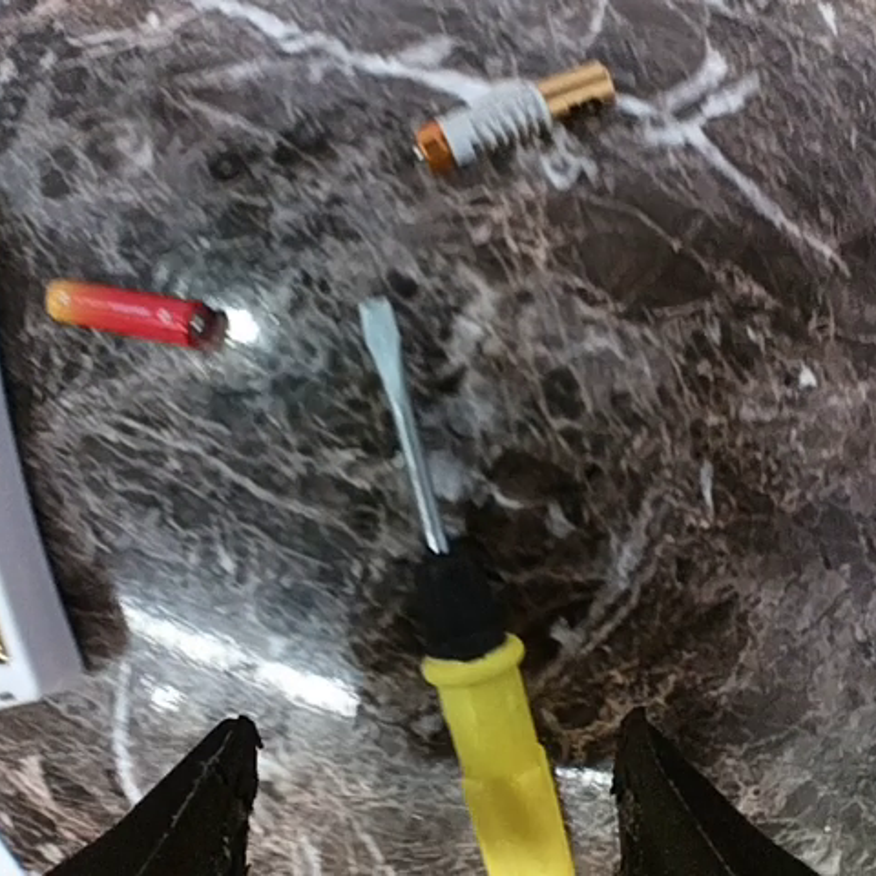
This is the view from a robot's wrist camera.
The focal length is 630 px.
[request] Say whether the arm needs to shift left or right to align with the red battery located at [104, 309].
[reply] It's left for the red battery located at [104, 309].
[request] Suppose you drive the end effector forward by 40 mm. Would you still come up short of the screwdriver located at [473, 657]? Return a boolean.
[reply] false
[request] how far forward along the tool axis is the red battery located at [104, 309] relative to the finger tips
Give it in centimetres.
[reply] The red battery located at [104, 309]: 6 cm.
